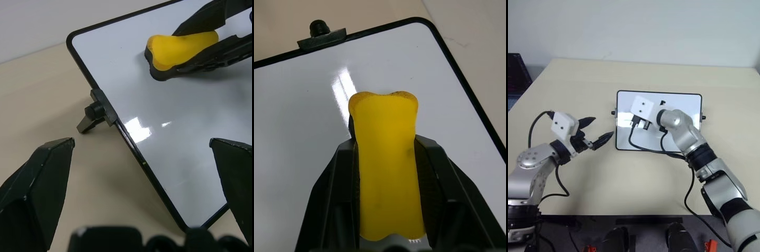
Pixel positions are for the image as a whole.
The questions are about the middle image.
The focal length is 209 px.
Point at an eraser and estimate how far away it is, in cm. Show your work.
Position in the image: (386, 174)
Edge pixels: (382, 94), (390, 234)
Apparent span = √((390 − 382)² + (234 − 94)²) = 140 px
Physical span ≈ 6.1 cm
Depth = focal length × physical span / apparent span = 209 × 6.1 / 140 = 9.1 cm
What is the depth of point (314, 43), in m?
0.137
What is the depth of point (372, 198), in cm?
8.5
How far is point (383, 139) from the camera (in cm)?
9.2
